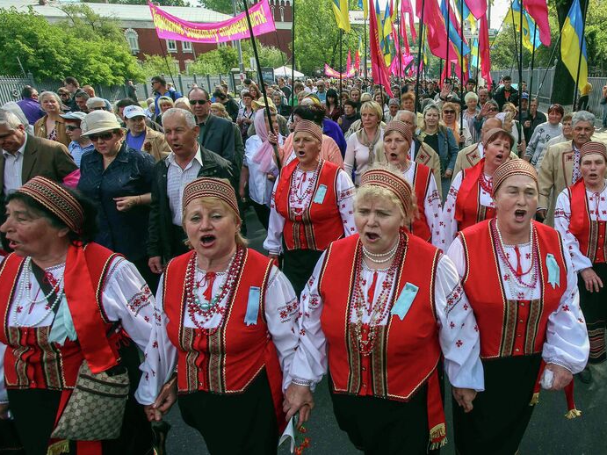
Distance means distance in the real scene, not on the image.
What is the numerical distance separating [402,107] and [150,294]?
700 cm

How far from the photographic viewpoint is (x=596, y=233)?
10.7 feet

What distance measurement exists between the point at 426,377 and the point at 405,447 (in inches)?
14.1

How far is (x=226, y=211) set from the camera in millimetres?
2169

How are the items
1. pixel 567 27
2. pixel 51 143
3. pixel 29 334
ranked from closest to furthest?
pixel 29 334 < pixel 51 143 < pixel 567 27

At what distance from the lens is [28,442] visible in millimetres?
2177

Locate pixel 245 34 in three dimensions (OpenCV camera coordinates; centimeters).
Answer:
(-142, -472, 1064)

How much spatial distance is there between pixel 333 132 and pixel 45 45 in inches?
912

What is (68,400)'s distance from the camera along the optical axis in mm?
2061

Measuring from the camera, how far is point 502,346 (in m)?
2.23

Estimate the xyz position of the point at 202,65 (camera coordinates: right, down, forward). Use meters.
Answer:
(-8.86, -14.23, 38.17)

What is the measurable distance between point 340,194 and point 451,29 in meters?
8.79

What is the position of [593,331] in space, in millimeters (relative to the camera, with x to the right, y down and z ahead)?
(2351, 844, 3518)

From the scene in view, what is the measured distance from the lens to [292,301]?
222 cm

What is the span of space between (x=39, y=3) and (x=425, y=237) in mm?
58376

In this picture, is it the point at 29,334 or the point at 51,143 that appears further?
the point at 51,143

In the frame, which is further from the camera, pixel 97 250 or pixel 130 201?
pixel 130 201

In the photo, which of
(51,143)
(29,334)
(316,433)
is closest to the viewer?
(29,334)

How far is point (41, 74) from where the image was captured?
23.0m

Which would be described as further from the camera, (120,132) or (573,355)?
(120,132)

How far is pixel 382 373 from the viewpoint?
2013 millimetres

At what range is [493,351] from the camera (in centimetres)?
224

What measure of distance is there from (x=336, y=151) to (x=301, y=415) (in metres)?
3.20
